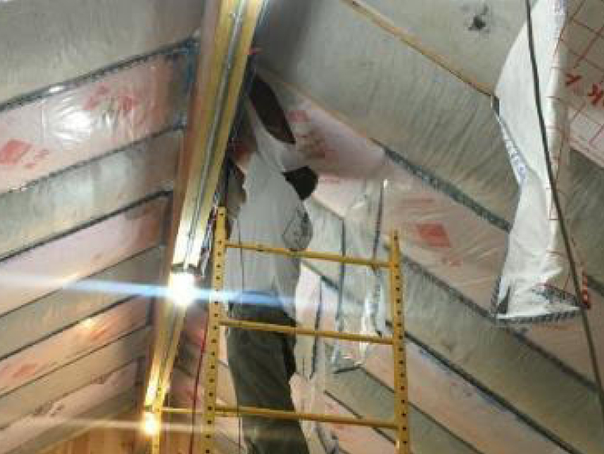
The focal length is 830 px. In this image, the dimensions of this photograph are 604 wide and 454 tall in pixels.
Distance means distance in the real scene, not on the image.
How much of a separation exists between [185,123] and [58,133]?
60 cm

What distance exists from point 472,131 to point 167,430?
15.5ft

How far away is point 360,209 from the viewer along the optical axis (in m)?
3.21

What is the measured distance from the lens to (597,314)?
113 inches

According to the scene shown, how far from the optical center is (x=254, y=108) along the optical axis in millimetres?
2994

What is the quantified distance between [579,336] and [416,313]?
696mm

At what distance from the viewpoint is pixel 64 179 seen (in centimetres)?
318

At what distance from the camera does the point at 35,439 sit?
19.3 ft

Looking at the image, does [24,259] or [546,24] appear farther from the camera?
[24,259]

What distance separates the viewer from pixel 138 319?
200 inches

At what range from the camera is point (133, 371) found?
234 inches

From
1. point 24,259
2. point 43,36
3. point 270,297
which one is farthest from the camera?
point 24,259

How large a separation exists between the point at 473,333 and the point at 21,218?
1.85 metres

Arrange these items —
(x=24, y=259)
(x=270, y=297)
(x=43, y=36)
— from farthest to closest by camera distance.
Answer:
(x=24, y=259), (x=270, y=297), (x=43, y=36)

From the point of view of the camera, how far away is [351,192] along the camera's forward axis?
10.5 feet

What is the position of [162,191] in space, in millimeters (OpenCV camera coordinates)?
(-642, -162, 3816)

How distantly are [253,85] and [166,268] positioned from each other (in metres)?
1.28

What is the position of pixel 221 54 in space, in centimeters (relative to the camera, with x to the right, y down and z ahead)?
(-24, -51, 252)

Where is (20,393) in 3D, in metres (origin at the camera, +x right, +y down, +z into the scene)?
(-1.70, 1.00, 4.90)

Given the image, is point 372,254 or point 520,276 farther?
point 372,254

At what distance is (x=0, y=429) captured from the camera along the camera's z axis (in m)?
5.18

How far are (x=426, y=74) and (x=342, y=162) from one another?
58 centimetres

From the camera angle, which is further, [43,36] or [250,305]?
[250,305]
